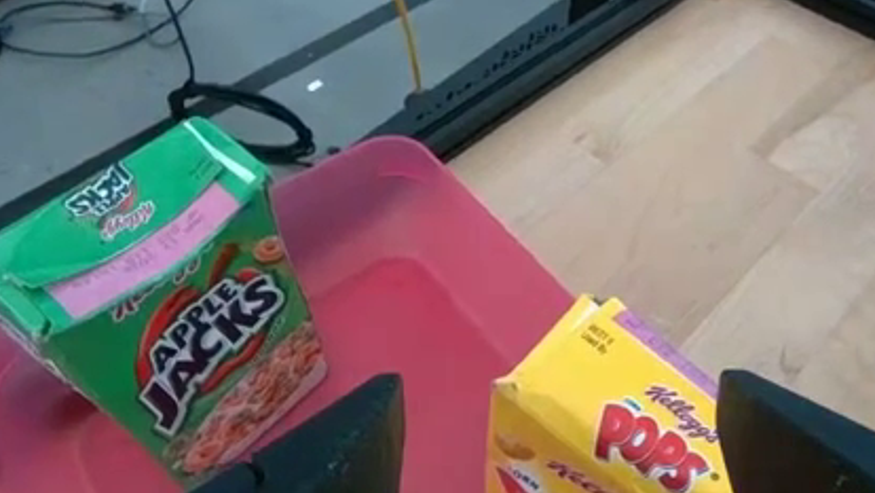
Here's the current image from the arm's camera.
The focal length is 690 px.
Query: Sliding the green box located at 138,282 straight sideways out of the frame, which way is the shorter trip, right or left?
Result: left
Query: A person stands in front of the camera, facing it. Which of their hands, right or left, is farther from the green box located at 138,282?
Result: left
